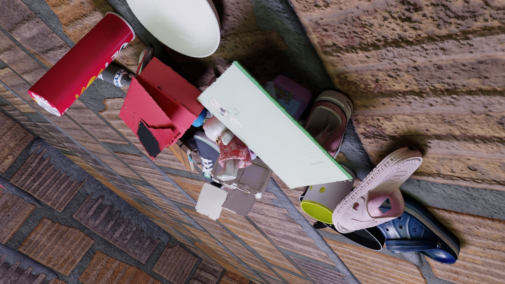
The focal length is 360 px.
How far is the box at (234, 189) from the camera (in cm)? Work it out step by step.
Edges: (196, 211), (272, 170)
Physical span across the line of sight ≈ 20.9 cm
Span in the image = √((272 − 196)² + (211 − 170)²) = 86 px
Depth = focal length × physical span ÷ span in the image = 360 × 20.9 ÷ 86 = 87.5 cm
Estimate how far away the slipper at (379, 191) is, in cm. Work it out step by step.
Edges: (340, 232), (420, 152)
Physical span across the line of sight ≈ 20.0 cm
Span in the image = √((420 − 340)² + (232 − 152)²) = 113 px
Depth = focal length × physical span ÷ span in the image = 360 × 20.0 ÷ 113 = 63.7 cm
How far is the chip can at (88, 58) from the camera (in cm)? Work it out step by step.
Edges: (41, 106), (127, 20)
Physical span across the line of sight ≈ 23.2 cm
Span in the image = √((127 − 41)² + (106 − 20)²) = 122 px
Depth = focal length × physical span ÷ span in the image = 360 × 23.2 ÷ 122 = 68.5 cm
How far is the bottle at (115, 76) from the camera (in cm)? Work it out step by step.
Edges: (102, 71), (130, 83)
Physical span across the line of sight ≈ 7.5 cm
Span in the image = √((130 − 102)² + (83 − 71)²) = 30 px
Depth = focal length × physical span ÷ span in the image = 360 × 7.5 ÷ 30 = 90.0 cm
